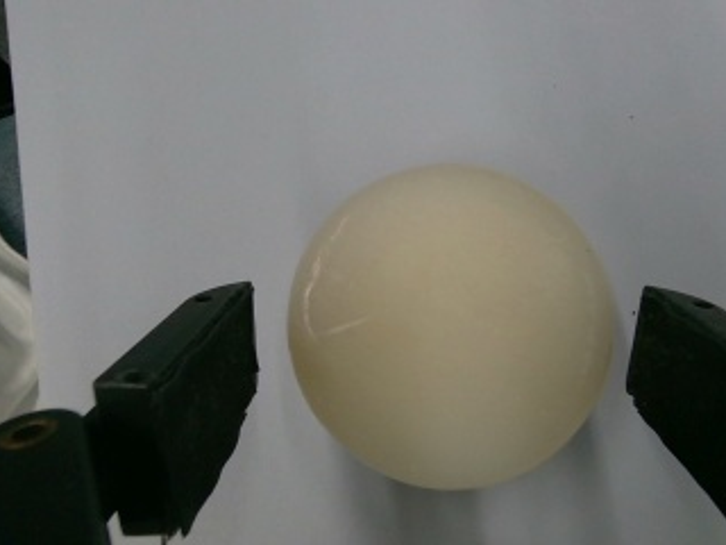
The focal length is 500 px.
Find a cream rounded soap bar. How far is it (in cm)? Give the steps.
Location: (452, 325)
Edges: (330, 220), (572, 432)
Size in pixels = sqrt((572 - 330)^2 + (432 - 220)^2) = 322 px
True size ≈ 6.2 cm
Depth = focal length * true size / size in pixels = 500 * 6.2 / 322 = 9.6 cm
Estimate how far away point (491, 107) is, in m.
0.135
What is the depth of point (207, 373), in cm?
7.4
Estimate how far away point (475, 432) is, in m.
0.088
